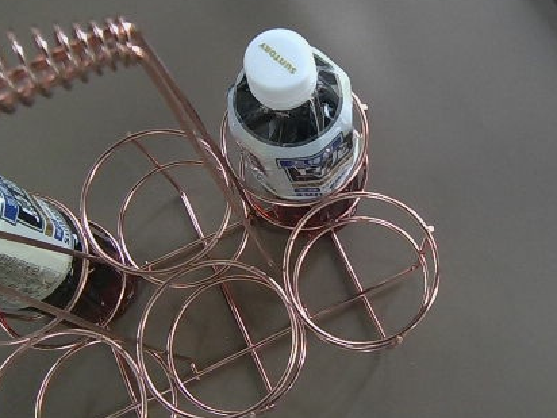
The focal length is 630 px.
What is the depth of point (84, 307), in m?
0.394
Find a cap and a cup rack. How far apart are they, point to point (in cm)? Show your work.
Cap: at (279, 56), depth ≈ 26.5 cm
Cup rack: at (222, 261), depth ≈ 43.3 cm
Gap across the image ≈ 11.4 cm
Depth gap = 43.3 - 26.5 = 16.8 cm
Straight-line distance = √(gap across the image² + depth gap²) = √(11.4² + 16.8²) = 20.3 cm
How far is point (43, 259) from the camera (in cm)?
32.5
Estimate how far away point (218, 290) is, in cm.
45.9
